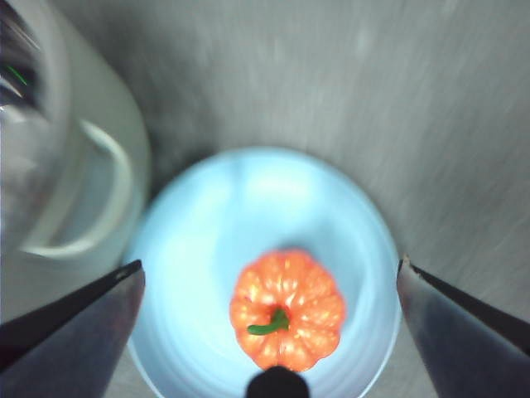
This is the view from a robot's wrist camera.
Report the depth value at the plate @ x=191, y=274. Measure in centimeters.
29.4 cm
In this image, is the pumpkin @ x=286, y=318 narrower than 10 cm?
yes
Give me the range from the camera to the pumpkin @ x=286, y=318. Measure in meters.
0.224 m
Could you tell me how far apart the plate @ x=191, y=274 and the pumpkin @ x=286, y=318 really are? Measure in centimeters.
10.1 cm
